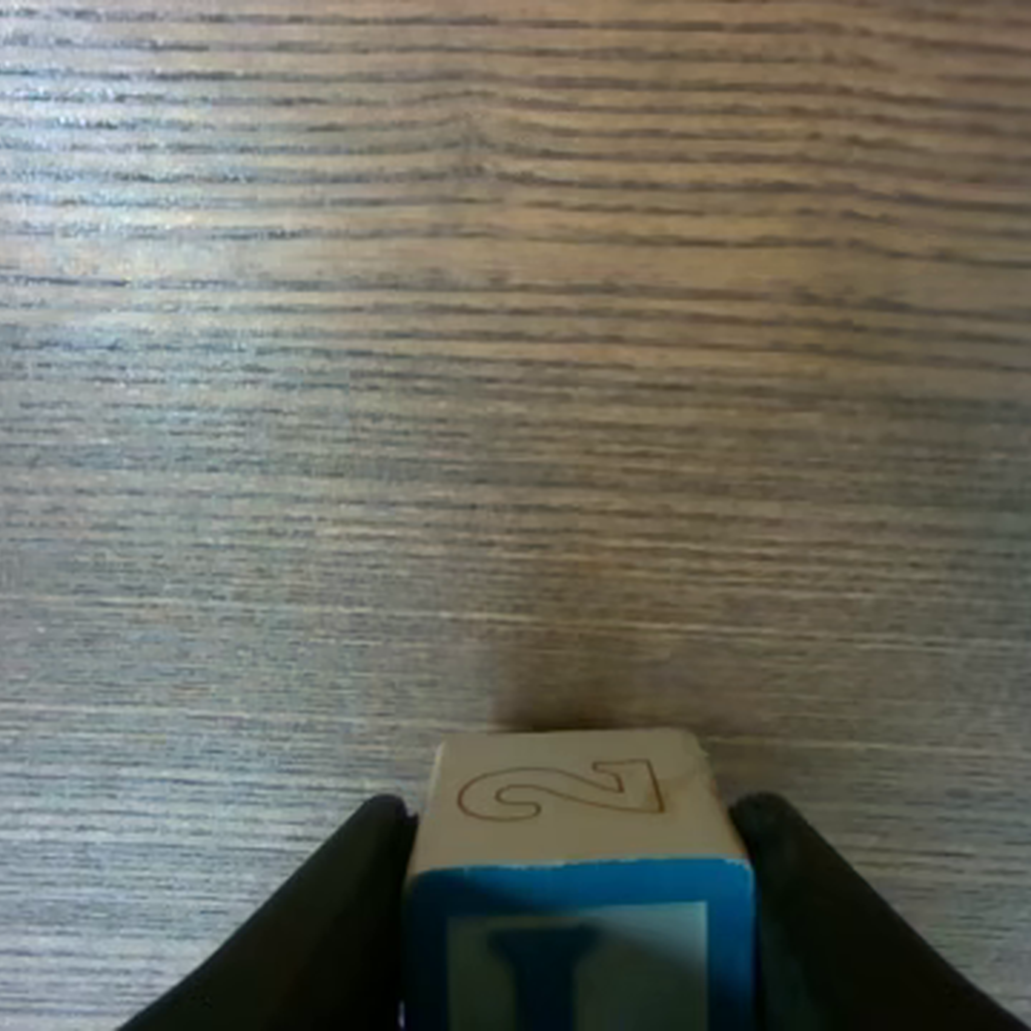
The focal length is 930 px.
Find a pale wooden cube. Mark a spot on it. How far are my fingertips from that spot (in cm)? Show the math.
Where the fingertips would meet: at (572, 847), depth ≈ 9.5 cm
Pale wooden cube: at (582, 889), depth ≈ 7.8 cm
Forward = object depth − fingertip depth = 7.8 − 9.5 = -1.7 cm
Right of the fingertips ≈ 0.1 cm
Down from the fingertips ≈ -0.2 cm
Straight-line distance = √(forward² + right² + down²) = √((-1.7)² + 0.1² + (-0.2)²) = 1.7 cm
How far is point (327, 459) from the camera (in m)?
0.12
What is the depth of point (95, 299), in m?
0.11
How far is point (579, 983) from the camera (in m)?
0.08
